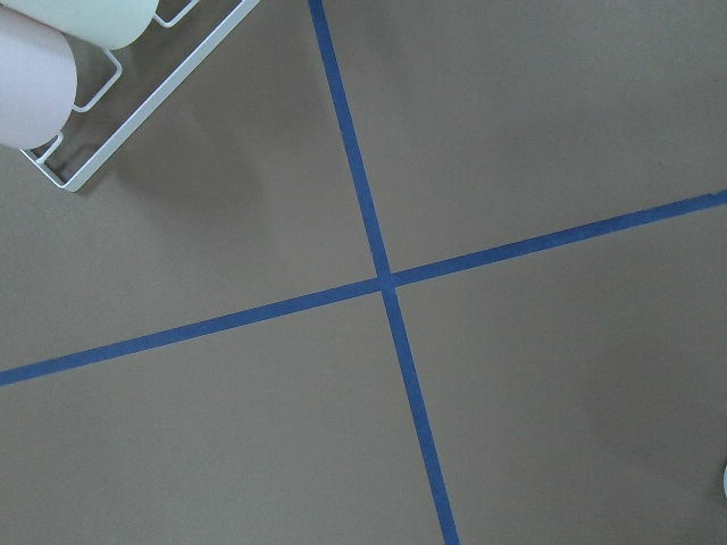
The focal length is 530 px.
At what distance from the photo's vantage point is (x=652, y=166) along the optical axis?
0.368m

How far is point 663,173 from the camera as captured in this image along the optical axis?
0.368 meters

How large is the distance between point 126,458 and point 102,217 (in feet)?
0.574

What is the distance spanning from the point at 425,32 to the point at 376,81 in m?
0.050

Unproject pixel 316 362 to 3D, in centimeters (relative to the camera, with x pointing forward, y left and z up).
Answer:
(37.4, 3.4, -6.2)

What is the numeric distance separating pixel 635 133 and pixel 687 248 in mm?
88

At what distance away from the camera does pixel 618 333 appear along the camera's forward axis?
364 millimetres

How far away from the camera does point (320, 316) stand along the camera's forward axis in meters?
0.375

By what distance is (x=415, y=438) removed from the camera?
14.48 inches

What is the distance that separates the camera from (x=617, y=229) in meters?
0.367

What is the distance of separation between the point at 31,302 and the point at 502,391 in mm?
346

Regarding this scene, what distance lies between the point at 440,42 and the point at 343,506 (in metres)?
0.337

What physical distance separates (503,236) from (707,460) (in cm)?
20.5

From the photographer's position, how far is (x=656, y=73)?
37.1cm

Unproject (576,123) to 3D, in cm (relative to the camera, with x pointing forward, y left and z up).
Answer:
(37.2, -15.0, 10.7)

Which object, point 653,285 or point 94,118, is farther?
point 94,118

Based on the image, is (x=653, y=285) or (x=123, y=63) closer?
(x=653, y=285)

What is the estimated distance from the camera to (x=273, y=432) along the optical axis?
37.3 centimetres

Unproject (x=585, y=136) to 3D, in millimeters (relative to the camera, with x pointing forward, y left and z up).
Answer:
(371, -156, 98)

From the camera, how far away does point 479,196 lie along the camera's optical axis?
0.373 meters
